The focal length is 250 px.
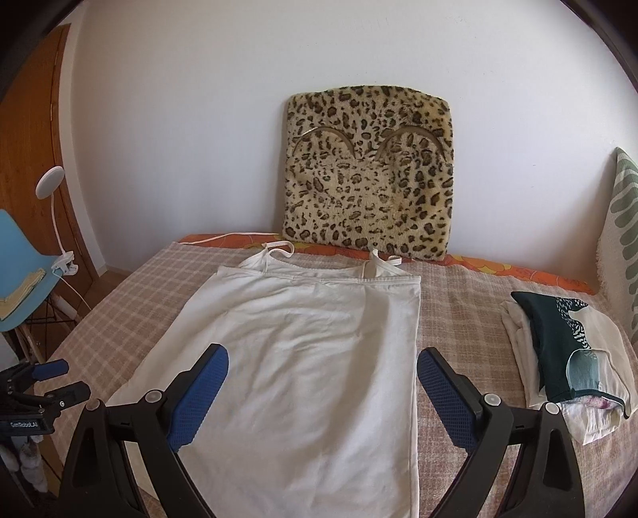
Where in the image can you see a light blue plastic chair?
[18, 259]

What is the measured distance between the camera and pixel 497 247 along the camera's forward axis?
0.51 meters

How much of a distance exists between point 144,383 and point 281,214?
536 mm

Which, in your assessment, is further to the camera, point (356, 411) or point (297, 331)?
point (297, 331)

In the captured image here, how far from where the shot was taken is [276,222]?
2.178 feet

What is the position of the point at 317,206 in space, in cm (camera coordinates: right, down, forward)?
(-1.0, -15.1, 51.9)

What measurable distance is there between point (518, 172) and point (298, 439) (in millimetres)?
682

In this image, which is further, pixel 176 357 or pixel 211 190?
pixel 211 190

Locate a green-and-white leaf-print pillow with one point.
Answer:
(622, 247)

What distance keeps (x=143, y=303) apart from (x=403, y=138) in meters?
0.58

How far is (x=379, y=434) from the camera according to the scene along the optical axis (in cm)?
18.1

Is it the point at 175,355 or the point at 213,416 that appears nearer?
the point at 213,416

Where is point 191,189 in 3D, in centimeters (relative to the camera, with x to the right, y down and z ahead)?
(-43.0, -28.1, 68.5)

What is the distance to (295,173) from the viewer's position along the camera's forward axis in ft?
1.71

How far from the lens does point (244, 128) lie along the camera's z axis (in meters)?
0.54

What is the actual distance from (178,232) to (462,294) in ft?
2.98

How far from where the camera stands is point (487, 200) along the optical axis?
0.48 m

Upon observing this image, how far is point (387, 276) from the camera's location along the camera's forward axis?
0.36 metres

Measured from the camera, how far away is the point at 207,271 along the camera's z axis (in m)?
0.41

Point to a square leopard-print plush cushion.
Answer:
[369, 171]
